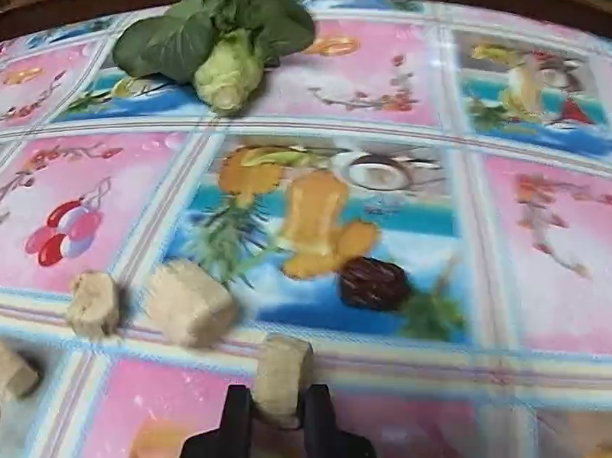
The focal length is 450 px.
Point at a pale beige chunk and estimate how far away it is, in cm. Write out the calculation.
Position in the image: (192, 309)
Edge pixels: (154, 272), (219, 337)
Size in the image = √((219 − 154)² + (337 − 272)²) = 92 px
True size ≈ 2.9 cm
Depth = focal length × true size ÷ size in the image = 450 × 2.9 ÷ 92 = 14.2 cm
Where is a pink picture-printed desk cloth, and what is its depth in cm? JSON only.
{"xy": [572, 361], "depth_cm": 13.2}
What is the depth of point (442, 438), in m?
0.12
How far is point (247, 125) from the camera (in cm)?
24.1
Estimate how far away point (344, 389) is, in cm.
13.5
